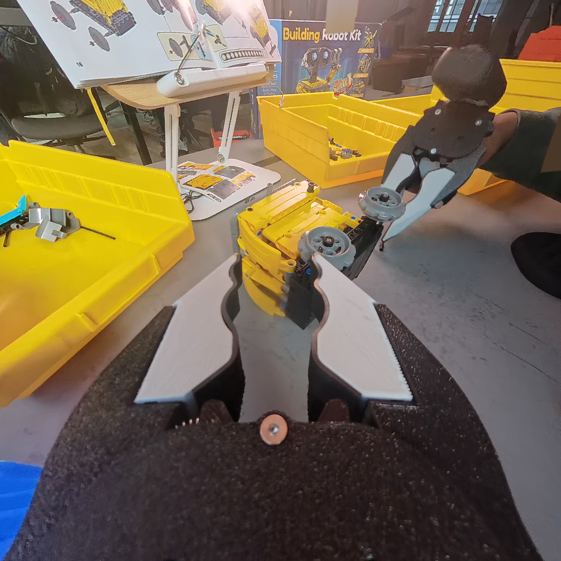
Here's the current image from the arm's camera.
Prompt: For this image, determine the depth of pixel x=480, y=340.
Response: 226 millimetres

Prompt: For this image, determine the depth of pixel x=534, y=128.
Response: 282 millimetres

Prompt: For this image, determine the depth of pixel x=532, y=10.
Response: 3039 millimetres

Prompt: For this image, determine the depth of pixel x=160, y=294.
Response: 259 millimetres

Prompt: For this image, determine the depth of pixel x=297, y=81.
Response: 582 millimetres

